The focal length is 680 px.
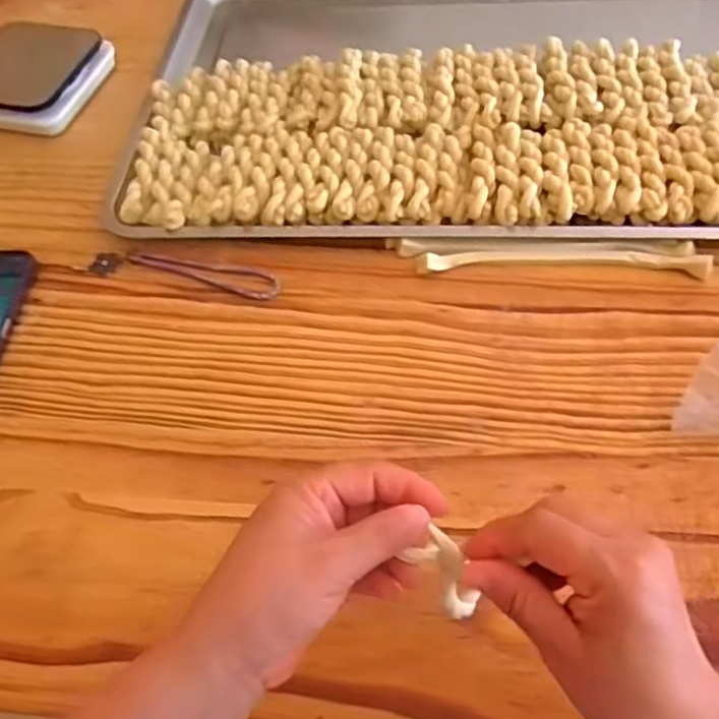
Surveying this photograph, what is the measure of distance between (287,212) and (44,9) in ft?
1.42

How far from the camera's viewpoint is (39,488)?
46.7cm

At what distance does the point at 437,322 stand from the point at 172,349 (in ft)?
0.65

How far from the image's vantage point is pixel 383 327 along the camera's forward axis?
1.631 feet

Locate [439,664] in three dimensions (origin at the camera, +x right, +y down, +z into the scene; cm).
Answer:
(4.6, 17.2, 37.4)

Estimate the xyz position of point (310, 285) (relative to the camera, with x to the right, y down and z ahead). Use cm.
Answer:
(-3.6, -5.6, 52.3)

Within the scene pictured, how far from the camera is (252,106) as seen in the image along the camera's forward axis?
1.974ft

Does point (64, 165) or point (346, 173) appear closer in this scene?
point (346, 173)

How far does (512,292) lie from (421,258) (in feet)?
0.24

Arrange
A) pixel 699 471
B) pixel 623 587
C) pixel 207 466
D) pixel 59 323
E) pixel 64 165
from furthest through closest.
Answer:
pixel 64 165 → pixel 59 323 → pixel 207 466 → pixel 699 471 → pixel 623 587

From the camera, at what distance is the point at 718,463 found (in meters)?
0.41

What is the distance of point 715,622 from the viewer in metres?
0.36

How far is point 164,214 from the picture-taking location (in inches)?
21.81

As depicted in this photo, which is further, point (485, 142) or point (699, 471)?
point (485, 142)

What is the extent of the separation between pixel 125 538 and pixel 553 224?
0.38 meters

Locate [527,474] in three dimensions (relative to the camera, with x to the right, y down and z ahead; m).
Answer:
(0.109, 0.074, 0.429)

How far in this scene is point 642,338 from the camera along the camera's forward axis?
464 millimetres

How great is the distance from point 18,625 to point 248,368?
0.21 meters

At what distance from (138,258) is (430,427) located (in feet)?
0.91

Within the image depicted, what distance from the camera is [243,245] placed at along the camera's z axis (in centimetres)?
55.5

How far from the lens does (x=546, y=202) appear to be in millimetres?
513

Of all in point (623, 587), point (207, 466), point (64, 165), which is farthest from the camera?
point (64, 165)

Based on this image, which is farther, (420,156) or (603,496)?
(420,156)
